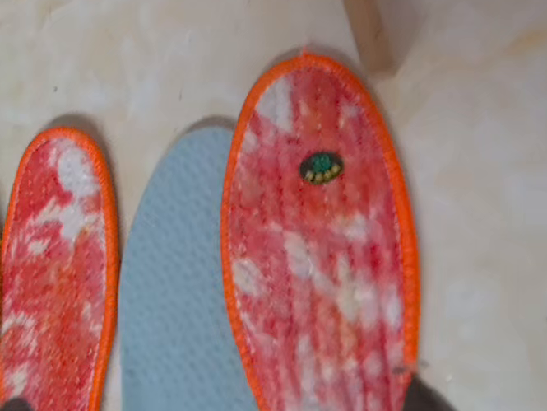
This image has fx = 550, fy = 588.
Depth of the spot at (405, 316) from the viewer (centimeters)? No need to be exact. 23 cm.
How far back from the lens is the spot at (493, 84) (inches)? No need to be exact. 9 in.
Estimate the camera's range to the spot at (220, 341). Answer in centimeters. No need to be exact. 26 cm.
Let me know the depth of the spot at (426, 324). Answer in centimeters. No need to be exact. 23 cm.
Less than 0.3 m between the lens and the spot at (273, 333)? Yes.
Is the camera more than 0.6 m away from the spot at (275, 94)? No.
